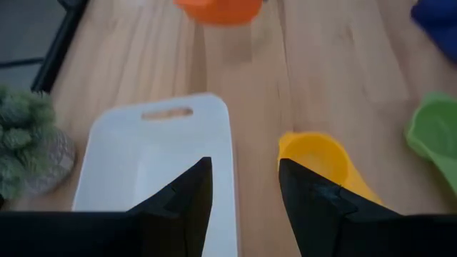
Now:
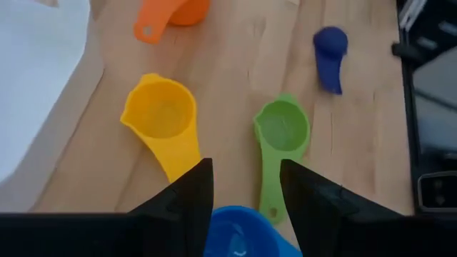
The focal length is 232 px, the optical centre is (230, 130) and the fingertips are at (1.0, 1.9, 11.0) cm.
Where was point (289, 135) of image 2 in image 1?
[454, 135]
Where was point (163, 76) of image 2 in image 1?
[295, 131]
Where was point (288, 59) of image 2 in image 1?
[396, 53]
